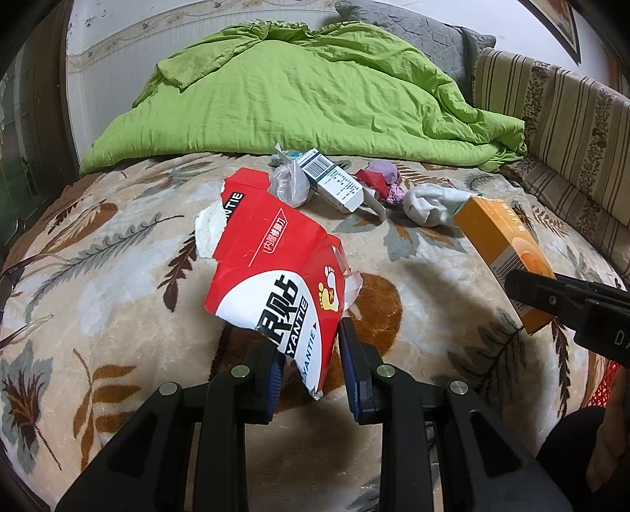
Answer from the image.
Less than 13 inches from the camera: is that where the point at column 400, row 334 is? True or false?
true
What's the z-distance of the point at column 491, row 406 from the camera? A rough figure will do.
4 inches
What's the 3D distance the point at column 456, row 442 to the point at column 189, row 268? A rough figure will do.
8 inches
